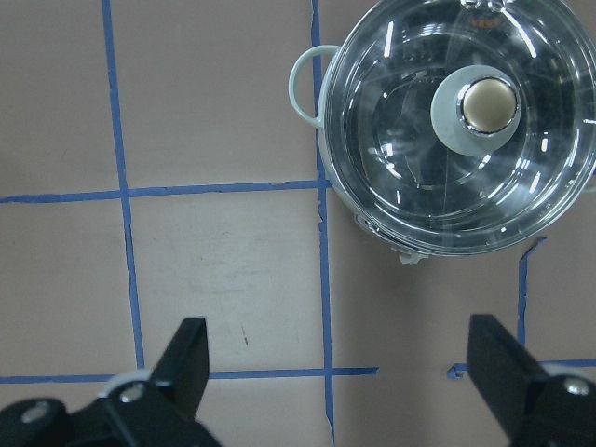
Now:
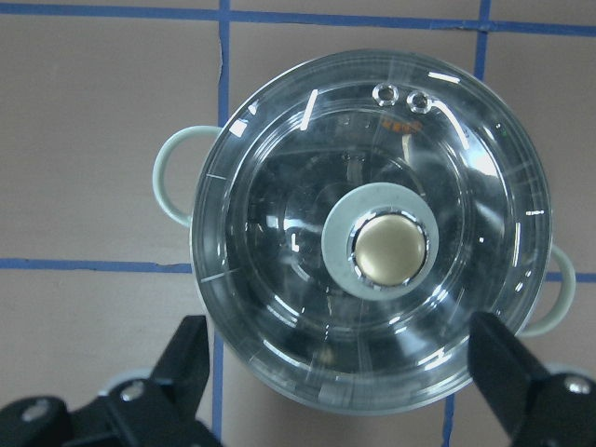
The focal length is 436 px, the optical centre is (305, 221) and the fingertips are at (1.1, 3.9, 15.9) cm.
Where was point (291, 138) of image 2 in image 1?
[395, 45]
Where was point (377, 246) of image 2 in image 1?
[481, 103]
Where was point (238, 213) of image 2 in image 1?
[355, 110]
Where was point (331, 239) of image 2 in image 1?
[438, 112]
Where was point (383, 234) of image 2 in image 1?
[484, 93]
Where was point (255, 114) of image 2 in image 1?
[372, 24]
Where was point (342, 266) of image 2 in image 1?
[448, 131]
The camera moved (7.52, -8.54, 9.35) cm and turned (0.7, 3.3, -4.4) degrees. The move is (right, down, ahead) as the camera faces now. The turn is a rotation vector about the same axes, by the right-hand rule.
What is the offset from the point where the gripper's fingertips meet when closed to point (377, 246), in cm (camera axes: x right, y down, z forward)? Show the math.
Match in image 1: (481, 103)
Lens distortion: small
Corrected for the turn = (481, 103) rotated by (-0.7, -3.3, 4.4) degrees = (460, 124)
Shift in y = 124 - 246 = -122 px
Pixels from centre = 124 - 221 = -97 px
Depth = (focal length × move down - pixels from centre × move ahead) / shift = (436 × (-8.54) - (-97) × 9.35) / (-122) = (-3723.44 - (-906.95)) / (-122) = -2816.49 / (-122) = 23.1 cm
Right of the camera = (x - centre x) × depth / focal length = (377 - 305) × 23.1 / 436 = 3.8 cm
Down from the camera = (y - centre y) × depth / focal length = (246 - 221) × 23.1 / 436 = 1.3 cm
From the fingertips = (right, down, depth) - fingertips = (3.8, 1.3, 23.1) - (1.1, 3.9, 15.9) = (2.7, -2.6, 7.2) cm
Between the fingers? no
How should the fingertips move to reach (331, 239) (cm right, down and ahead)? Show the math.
Match in image 1: (438, 112)
Lens distortion: small
Corrected for the turn = (438, 112) rotated by (-0.7, -3.3, 4.4) degrees = (418, 129)
Shift in y = 129 - 239 = -110 px
Pixels from centre = 129 - 221 = -92 px
Depth = (focal length × move down - pixels from centre × move ahead) / shift = (436 × (-8.54) - (-92) × 9.35) / (-110) = (-3723.44 - (-860.2)) / (-110) = -2863.24 / (-110) = 26.0 cm
Right of the camera = (x - centre x) × depth / focal length = (331 - 305) × 26.0 / 436 = 1.6 cm
Down from the camera = (y - centre y) × depth / focal length = (239 - 221) × 26.0 / 436 = 1.1 cm
From the fingertips = (right, down, depth) - fingertips = (1.6, 1.1, 26.0) - (1.1, 3.9, 15.9) = (0.5, -2.8, 10.1) cm
Between the fingers? no
